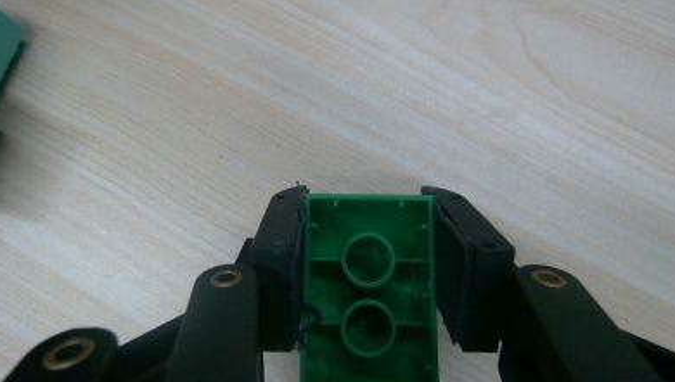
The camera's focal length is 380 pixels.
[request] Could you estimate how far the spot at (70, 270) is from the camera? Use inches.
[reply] ~4.5 in
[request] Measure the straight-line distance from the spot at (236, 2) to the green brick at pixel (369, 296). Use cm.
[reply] ~11.5 cm
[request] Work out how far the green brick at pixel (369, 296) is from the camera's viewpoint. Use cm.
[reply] ~8.2 cm
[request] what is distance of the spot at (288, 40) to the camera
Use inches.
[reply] ~5.2 in
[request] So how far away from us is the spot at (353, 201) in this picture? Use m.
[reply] ~0.085 m
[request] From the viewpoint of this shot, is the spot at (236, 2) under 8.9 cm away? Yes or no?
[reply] no
